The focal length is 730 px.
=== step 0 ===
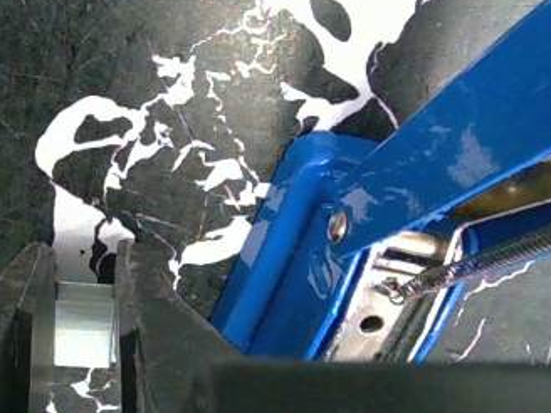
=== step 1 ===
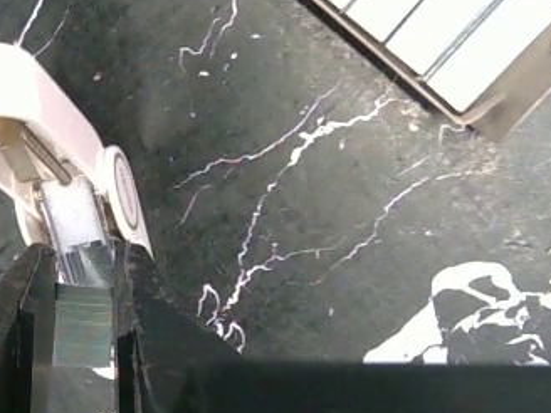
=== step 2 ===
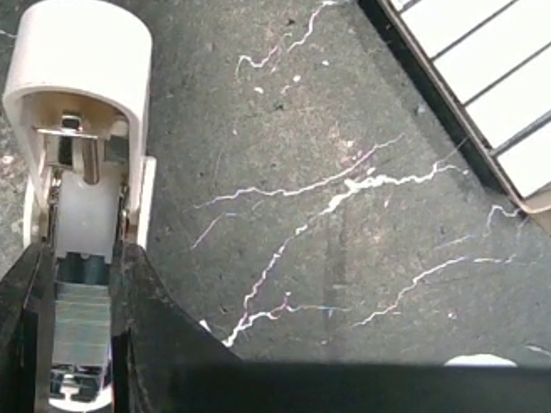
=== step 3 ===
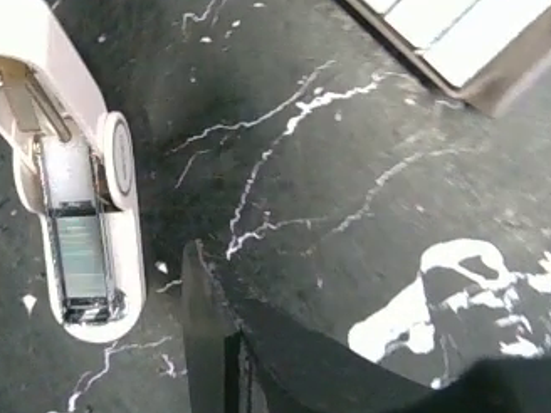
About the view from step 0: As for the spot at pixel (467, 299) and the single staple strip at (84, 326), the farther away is the spot at pixel (467, 299).
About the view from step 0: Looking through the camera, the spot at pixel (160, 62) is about 127 mm away.
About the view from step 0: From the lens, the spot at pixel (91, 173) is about 137 mm away.
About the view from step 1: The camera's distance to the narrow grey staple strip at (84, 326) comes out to 145 mm.
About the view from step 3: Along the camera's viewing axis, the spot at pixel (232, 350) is 92 mm out.
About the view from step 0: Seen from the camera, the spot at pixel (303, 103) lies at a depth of 137 mm.
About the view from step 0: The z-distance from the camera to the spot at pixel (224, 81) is 132 mm.
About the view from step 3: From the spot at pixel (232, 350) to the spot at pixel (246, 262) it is 119 mm.
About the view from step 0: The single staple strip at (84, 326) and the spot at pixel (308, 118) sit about 61 mm from each other.
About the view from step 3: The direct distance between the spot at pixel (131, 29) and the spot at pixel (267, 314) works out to 120 mm.
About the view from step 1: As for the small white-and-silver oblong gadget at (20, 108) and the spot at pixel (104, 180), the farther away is the spot at pixel (104, 180).
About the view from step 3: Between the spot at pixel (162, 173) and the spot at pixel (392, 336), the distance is 78 mm.
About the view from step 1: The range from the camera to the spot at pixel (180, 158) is 201 mm.
